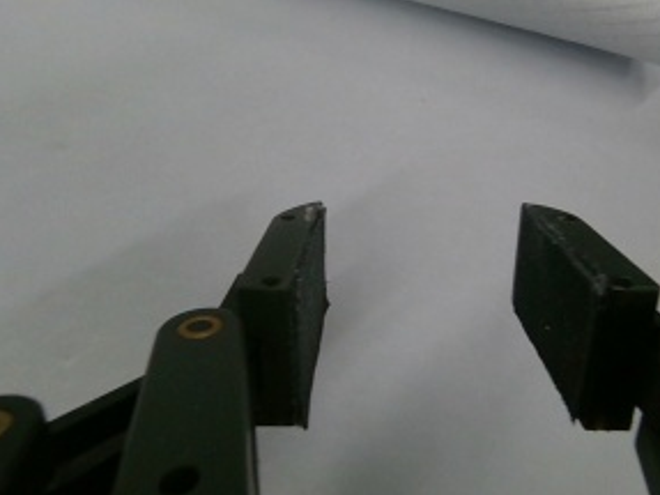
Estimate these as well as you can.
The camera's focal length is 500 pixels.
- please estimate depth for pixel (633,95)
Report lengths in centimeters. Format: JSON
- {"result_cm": 19.7}
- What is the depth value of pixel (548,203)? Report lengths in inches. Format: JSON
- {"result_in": 6.6}
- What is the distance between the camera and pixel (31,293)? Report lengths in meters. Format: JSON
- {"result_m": 0.127}
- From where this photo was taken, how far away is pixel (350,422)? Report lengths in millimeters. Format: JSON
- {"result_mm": 128}
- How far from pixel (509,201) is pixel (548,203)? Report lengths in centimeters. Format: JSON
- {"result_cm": 1.6}
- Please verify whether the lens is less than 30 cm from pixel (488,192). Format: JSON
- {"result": true}
